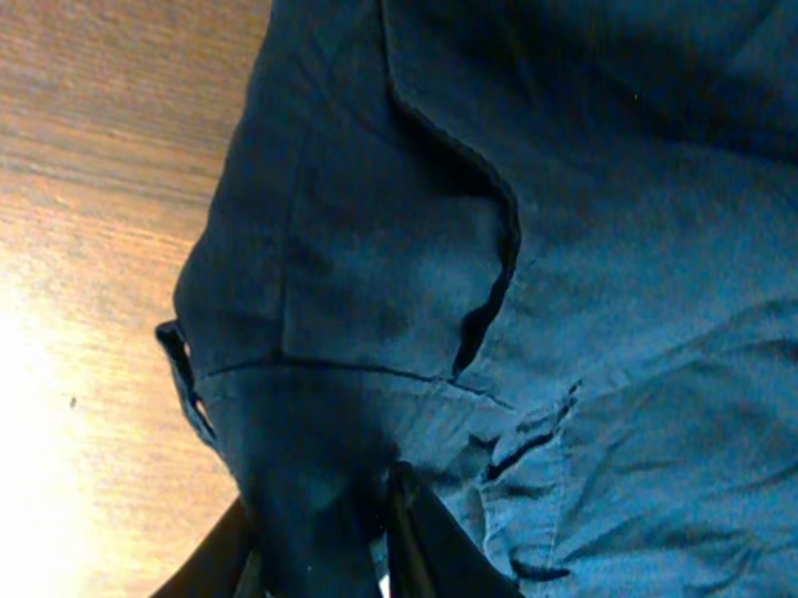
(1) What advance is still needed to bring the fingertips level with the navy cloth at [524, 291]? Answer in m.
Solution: approx. 0.116 m
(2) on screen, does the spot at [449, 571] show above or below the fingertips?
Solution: below
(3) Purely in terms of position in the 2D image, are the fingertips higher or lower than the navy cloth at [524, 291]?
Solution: lower
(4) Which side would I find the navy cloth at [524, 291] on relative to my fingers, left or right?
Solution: right
